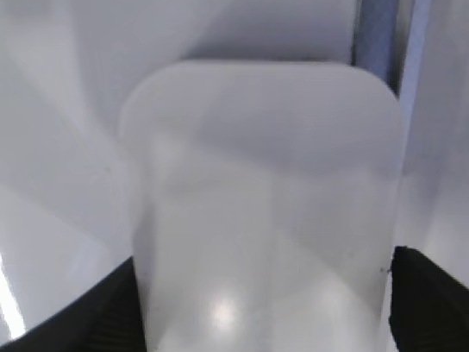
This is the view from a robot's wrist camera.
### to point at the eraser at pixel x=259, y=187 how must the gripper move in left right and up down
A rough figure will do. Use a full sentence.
The sideways and vertical offset from the gripper's axis to the eraser at pixel x=259, y=187 is 3 mm left and 34 mm up.

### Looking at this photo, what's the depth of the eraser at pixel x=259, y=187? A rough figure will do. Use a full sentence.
The distance from the camera to the eraser at pixel x=259, y=187 is 95 mm.

